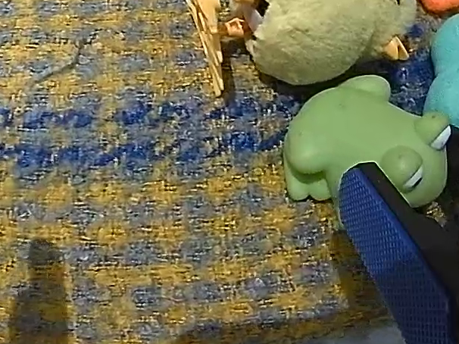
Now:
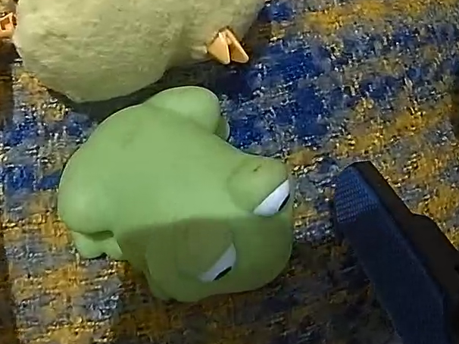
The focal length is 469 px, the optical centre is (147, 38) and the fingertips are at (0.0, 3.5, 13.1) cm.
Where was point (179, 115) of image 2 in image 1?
[369, 93]
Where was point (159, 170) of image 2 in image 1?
[368, 122]
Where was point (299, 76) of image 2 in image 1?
[428, 78]
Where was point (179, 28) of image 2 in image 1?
[371, 32]
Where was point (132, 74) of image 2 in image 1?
[339, 63]
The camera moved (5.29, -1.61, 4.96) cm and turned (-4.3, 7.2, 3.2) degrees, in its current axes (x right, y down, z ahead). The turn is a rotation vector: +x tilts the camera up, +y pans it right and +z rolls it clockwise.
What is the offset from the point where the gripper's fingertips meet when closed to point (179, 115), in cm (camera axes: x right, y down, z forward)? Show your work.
Same point in image 1: (369, 93)
Lens distortion: too large to triangulate
Depth by eye ≈ 11.1 cm
Right of the camera = (x - centre x) × depth / focal length = (179 - 147) × 11.1 / 469 = 0.8 cm
Down from the camera = (y - centre y) × depth / focal length = (115 - 38) × 11.1 / 469 = 1.8 cm
Offset = (right, down, depth) - fingertips = (0.8, 1.8, 11.1) - (0.0, 3.5, 13.1) = (0.8, -1.7, -2.0) cm
Between the fingers? no
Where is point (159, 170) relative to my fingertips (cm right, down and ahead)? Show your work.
Same point in image 1: (368, 122)
Lens distortion: too large to triangulate
Depth by eye ≈ 9.9 cm
Right of the camera = (x - centre x) × depth / focal length = (159 - 147) × 9.9 / 469 = 0.3 cm
Down from the camera = (y - centre y) × depth / focal length = (170 - 38) × 9.9 / 469 = 2.8 cm
Offset = (right, down, depth) - fingertips = (0.3, 2.8, 9.9) - (0.0, 3.5, 13.1) = (0.3, -0.7, -3.2) cm
Between the fingers? maybe
